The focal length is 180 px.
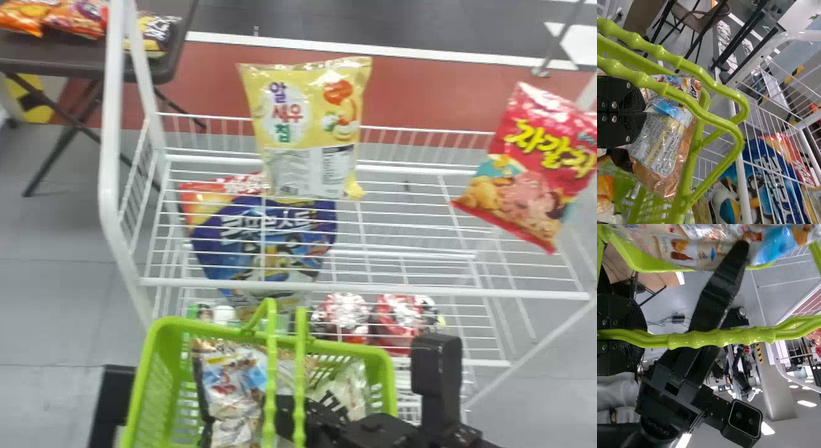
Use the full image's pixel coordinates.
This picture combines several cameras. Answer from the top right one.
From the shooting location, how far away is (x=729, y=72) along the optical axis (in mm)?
2796

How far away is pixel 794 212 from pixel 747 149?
0.155m

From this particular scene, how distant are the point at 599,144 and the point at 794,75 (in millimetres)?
2357

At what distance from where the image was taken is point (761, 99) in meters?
2.542

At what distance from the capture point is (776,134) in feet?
1.563

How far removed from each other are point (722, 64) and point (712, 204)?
254.6cm

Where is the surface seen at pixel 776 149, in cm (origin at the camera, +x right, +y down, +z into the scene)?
(15.9, 8.9, 43.1)

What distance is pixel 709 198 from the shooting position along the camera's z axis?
0.450 m

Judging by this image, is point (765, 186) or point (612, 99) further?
point (765, 186)

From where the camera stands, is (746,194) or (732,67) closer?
(746,194)

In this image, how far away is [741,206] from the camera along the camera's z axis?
9.49 inches

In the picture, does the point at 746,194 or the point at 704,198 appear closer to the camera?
the point at 746,194

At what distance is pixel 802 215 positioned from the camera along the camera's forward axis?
350mm

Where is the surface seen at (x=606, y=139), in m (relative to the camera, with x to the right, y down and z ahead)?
(-0.070, 0.019, 0.124)

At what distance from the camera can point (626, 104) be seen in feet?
0.484

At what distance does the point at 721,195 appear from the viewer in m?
0.433

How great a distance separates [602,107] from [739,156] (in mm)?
217
